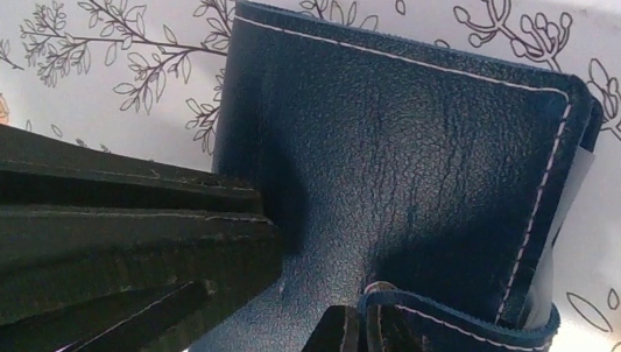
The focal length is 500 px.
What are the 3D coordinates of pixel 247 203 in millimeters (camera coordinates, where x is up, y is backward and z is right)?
(-6, -107, -13)

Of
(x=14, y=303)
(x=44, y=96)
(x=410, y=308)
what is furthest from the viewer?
(x=44, y=96)

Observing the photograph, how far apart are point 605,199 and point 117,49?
0.420 feet

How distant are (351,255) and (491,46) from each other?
0.167 ft

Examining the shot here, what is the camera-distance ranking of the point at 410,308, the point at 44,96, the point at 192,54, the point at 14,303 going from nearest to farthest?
the point at 14,303 → the point at 410,308 → the point at 192,54 → the point at 44,96

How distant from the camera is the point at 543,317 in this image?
3.67 inches

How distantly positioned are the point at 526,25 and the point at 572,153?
0.098ft

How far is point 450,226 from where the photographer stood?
3.53 inches

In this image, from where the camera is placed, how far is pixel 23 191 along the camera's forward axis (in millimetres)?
86

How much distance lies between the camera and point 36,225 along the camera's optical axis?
0.077m

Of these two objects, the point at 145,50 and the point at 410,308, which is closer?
the point at 410,308

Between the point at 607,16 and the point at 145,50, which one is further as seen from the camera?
the point at 145,50

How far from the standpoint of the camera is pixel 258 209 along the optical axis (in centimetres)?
10.9

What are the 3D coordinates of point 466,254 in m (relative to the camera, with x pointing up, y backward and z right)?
(-0.014, -0.089, 0.029)

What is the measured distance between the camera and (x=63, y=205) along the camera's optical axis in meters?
0.089

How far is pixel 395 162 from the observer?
92 mm

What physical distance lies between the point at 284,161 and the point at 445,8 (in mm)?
45

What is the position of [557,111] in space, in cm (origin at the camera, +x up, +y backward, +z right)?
(1.0, -7.6, 4.0)

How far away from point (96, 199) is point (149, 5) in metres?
0.064

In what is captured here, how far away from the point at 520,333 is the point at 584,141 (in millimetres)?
37

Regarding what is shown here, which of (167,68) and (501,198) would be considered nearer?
(501,198)

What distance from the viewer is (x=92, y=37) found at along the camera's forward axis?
0.478 ft

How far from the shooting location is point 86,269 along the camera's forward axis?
0.261 feet
